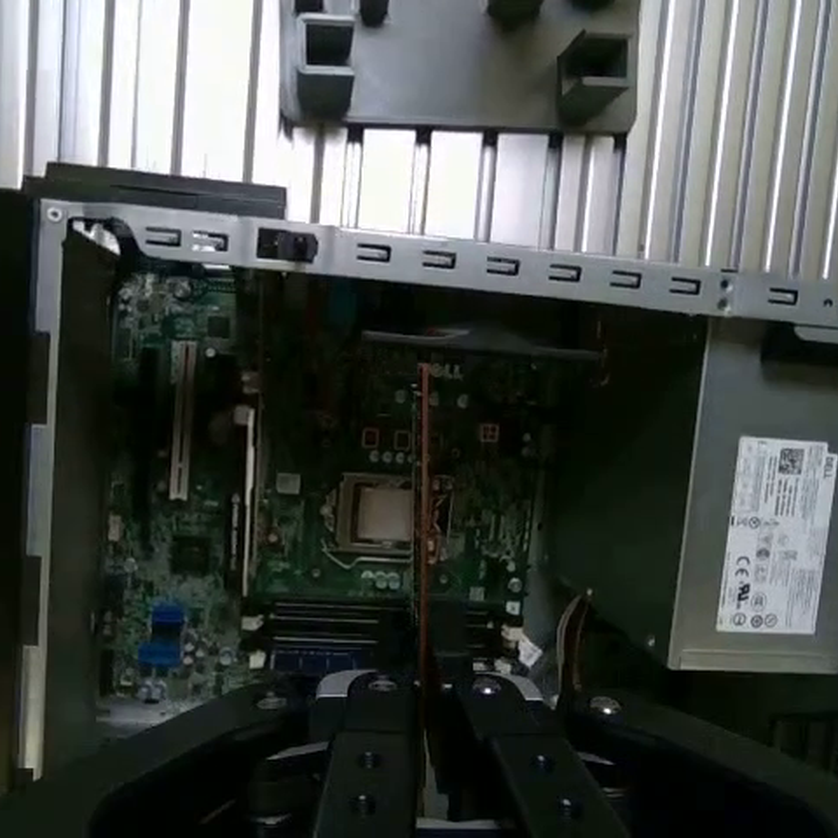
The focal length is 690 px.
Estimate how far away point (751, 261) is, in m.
0.42
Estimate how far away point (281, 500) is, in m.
0.40
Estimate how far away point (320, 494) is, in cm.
39.7
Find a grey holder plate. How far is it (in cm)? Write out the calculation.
Location: (437, 65)
Edges: (281, 67), (636, 67)
Size in the image = 636 − 281 = 355 px
Real size ≈ 19.0 cm
Distance = focal length × real size ÷ size in the image = 690 × 19.0 ÷ 355 = 36.9 cm
